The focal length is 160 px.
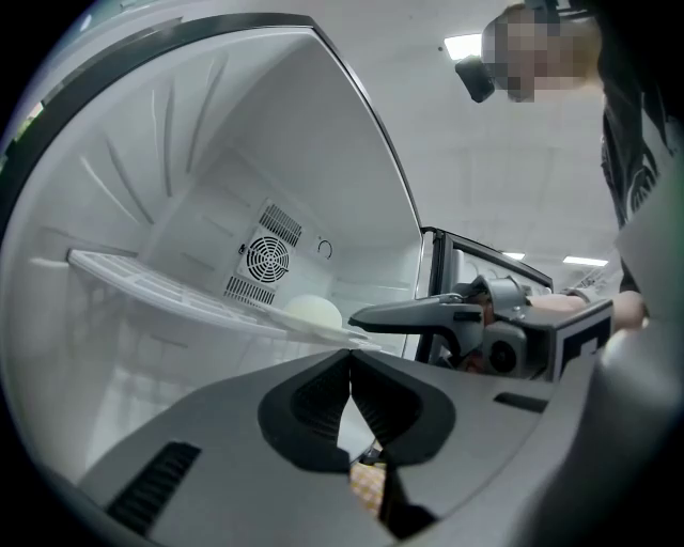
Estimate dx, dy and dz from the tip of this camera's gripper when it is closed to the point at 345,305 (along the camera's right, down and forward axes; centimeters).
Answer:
(-0.5, 1.8, 23.9)

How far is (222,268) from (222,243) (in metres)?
0.039

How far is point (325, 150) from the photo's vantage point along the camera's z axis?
190 millimetres

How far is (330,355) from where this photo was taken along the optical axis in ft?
0.318

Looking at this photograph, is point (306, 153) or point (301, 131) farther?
point (306, 153)

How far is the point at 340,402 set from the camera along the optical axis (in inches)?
3.54

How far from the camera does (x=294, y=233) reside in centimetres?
31.4

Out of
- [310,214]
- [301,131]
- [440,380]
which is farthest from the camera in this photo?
[310,214]

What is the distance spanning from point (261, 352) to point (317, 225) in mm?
286

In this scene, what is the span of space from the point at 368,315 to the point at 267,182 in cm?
28.4

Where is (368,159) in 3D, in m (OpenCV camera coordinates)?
(0.032, -0.153, 0.191)

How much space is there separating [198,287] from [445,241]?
43.1cm

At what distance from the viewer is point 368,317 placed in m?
0.128

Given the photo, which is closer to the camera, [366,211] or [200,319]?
[200,319]

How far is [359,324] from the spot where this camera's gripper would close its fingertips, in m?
0.022

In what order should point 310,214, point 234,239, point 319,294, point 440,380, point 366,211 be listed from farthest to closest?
1. point 319,294
2. point 310,214
3. point 366,211
4. point 234,239
5. point 440,380

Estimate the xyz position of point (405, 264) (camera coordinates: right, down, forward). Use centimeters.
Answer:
(12.4, -1.7, 31.5)

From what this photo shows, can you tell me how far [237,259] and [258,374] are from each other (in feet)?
0.704

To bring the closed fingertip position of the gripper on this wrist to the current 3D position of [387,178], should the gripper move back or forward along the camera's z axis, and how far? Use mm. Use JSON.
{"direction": "forward", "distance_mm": 104}

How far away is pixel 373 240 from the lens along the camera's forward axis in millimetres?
362

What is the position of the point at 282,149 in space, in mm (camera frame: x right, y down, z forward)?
(-90, -182, 195)

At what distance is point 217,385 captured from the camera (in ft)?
0.175

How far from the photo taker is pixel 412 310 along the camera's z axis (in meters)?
0.117

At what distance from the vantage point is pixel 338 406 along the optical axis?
8.7 cm

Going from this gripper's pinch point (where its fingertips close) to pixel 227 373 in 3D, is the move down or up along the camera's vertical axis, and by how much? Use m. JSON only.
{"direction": "down", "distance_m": 0.115}

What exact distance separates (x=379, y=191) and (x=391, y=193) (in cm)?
1.9

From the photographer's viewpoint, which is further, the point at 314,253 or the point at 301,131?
the point at 314,253
